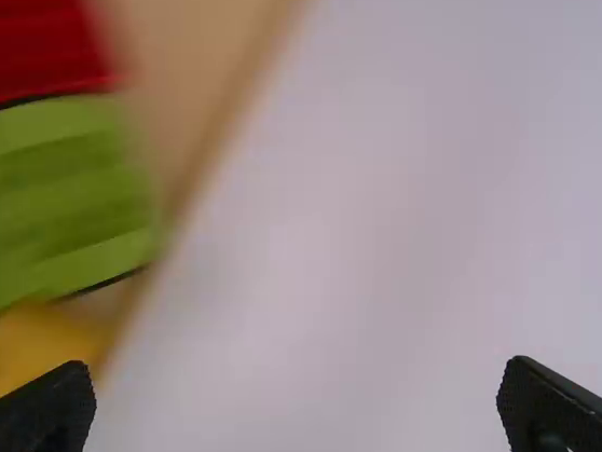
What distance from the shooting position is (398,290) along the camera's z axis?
0.217 m

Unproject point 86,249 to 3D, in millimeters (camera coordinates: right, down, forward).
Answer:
(-69, 8, 135)

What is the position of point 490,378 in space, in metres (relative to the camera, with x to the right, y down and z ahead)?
(0.112, 0.090, 0.248)

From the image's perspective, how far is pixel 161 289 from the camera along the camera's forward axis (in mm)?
168

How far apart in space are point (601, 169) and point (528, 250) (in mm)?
85

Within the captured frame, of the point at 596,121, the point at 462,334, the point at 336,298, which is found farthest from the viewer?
the point at 596,121

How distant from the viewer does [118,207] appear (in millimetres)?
137

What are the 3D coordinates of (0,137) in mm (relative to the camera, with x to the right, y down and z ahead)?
(-86, -25, 119)

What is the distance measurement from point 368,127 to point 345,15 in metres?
0.052

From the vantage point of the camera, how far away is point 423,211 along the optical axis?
0.220 m

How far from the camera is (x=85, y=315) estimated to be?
154 millimetres

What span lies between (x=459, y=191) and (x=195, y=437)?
0.583 ft

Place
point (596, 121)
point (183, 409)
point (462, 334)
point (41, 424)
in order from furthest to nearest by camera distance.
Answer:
point (596, 121)
point (462, 334)
point (183, 409)
point (41, 424)

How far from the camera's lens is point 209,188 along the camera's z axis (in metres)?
0.173

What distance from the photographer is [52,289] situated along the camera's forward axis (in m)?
0.135

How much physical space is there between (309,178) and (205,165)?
4.8cm

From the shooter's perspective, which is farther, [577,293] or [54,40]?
[577,293]

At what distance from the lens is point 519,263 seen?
25.3cm

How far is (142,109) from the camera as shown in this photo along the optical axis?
0.158 metres

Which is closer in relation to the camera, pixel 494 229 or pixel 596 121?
pixel 494 229

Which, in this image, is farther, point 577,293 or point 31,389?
point 577,293

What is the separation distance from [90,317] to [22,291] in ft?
0.098

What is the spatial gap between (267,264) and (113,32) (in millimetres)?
108
